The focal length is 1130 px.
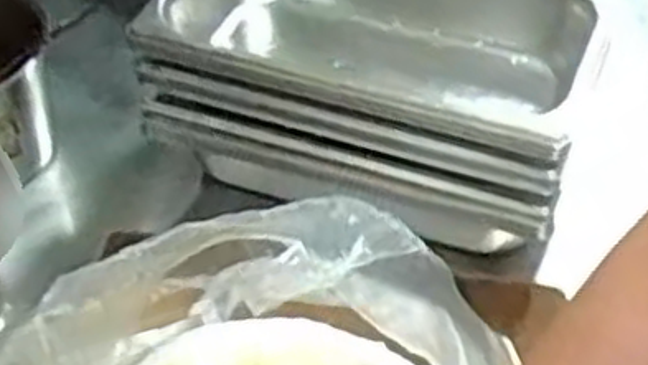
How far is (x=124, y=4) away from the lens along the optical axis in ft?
3.534

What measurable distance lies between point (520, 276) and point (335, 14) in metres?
0.260

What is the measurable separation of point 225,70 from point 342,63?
0.119 metres

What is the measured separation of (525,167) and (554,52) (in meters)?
0.132

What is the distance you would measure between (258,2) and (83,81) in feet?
0.646

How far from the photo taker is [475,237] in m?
0.840

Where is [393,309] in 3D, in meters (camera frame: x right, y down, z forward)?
(0.037, 0.067, 0.598)

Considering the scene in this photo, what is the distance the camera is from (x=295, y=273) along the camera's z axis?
0.546m

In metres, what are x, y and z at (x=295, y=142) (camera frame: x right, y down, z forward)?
(-0.020, -0.029, 0.827)

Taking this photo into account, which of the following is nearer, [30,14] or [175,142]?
[175,142]

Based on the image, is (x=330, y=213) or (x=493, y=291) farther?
(x=493, y=291)

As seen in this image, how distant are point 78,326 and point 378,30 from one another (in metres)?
0.457

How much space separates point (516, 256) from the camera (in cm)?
84.8

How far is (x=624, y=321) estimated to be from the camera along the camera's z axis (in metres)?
0.380

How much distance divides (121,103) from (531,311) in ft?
1.400

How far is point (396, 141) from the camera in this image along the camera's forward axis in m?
0.784

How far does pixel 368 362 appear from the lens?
22.20 inches

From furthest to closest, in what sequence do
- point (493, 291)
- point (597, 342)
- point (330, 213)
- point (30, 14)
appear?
point (30, 14)
point (493, 291)
point (330, 213)
point (597, 342)

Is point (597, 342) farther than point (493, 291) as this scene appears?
No

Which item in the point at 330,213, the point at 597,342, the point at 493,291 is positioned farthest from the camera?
the point at 493,291

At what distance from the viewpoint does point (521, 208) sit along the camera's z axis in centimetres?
77.7

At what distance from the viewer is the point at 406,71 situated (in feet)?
2.892

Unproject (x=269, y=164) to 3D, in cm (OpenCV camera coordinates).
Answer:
(-4.0, -1.4, 85.1)
